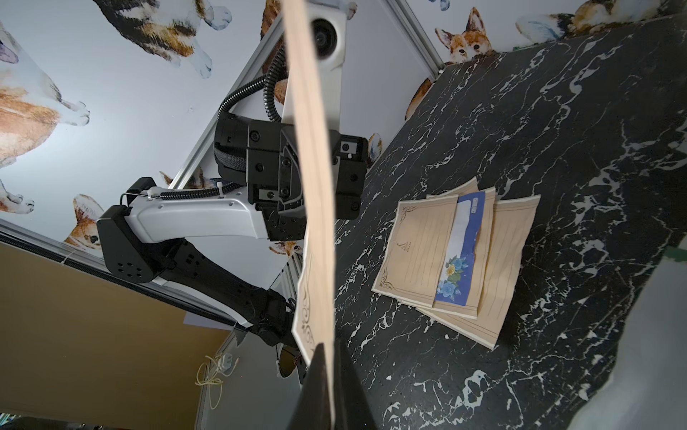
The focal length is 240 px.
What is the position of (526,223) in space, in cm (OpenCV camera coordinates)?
(24.3, 0.6, 30.0)

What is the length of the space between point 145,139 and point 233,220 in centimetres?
49.5

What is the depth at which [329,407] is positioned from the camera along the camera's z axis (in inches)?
2.51

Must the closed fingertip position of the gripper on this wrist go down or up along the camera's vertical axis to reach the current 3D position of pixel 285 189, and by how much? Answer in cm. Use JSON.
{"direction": "up", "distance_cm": 7.3}

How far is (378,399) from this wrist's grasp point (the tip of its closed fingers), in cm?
35.8

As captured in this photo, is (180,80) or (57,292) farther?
(57,292)

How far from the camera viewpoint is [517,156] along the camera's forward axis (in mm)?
396

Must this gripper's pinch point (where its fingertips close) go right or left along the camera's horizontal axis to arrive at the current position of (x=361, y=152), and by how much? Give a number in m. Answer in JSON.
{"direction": "right", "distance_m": 0.024}

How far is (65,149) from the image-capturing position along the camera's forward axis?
0.57 meters

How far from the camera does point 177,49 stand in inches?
22.39

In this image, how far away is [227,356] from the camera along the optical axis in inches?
32.80

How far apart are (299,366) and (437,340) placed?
1.042 ft

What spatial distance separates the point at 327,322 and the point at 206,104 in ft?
2.30

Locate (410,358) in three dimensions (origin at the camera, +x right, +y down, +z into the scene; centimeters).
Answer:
(11.8, 20.0, 36.8)

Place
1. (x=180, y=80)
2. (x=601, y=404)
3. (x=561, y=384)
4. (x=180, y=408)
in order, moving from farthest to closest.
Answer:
1. (x=180, y=408)
2. (x=180, y=80)
3. (x=561, y=384)
4. (x=601, y=404)

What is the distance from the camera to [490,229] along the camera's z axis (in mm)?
345

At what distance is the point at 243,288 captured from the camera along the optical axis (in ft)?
1.57

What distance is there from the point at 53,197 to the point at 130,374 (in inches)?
25.29

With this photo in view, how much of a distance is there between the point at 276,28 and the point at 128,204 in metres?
0.52

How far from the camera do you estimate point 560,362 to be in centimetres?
24.7

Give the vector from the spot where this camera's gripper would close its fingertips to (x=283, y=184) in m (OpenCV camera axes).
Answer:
(-0.043, -0.077, 0.109)

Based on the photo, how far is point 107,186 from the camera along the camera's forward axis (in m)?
0.62

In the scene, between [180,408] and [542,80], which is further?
[180,408]

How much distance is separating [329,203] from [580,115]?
473 mm

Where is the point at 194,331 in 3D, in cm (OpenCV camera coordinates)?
(-51.8, 39.5, 89.9)

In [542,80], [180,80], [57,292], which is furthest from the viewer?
[57,292]

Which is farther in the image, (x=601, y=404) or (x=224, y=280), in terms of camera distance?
(x=224, y=280)
